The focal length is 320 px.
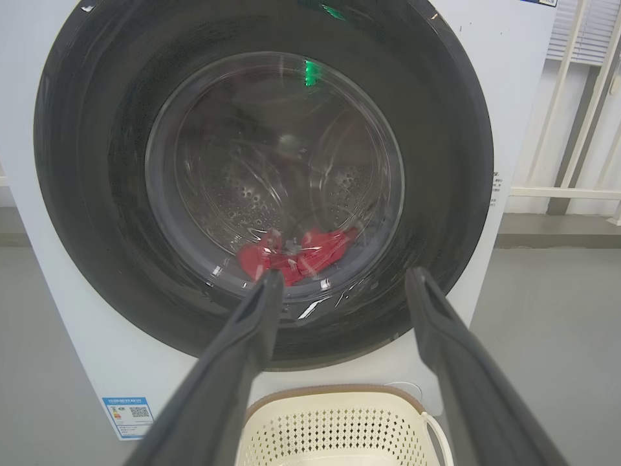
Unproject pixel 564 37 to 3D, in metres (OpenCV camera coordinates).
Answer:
(0.932, -0.722, 1.009)

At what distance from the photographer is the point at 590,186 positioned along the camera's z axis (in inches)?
49.39

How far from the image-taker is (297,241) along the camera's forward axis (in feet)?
1.59

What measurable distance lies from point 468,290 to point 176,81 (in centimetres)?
45.2

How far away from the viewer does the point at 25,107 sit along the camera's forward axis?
32.0cm

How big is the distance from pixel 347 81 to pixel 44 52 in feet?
0.94

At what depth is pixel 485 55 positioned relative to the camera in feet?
1.02

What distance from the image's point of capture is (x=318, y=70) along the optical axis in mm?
321

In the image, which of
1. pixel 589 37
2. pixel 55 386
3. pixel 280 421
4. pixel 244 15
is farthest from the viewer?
pixel 589 37

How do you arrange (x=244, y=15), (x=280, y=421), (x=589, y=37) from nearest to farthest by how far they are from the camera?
(x=244, y=15) → (x=280, y=421) → (x=589, y=37)

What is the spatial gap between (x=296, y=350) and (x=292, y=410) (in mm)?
153

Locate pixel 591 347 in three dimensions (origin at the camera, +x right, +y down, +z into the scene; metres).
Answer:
(0.732, 0.301, 0.730)

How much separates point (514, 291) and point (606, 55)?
94.7 cm

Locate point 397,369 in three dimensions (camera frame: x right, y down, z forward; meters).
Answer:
(0.145, 0.227, 0.509)

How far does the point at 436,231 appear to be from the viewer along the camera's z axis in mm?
361

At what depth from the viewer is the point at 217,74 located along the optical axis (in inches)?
12.73

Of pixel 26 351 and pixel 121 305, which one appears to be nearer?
pixel 121 305

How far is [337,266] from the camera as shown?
1.528 feet

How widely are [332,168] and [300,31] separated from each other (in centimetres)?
17.3

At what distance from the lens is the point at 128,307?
396mm

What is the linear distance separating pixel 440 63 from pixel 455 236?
191mm

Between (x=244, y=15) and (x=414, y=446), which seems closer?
(x=244, y=15)
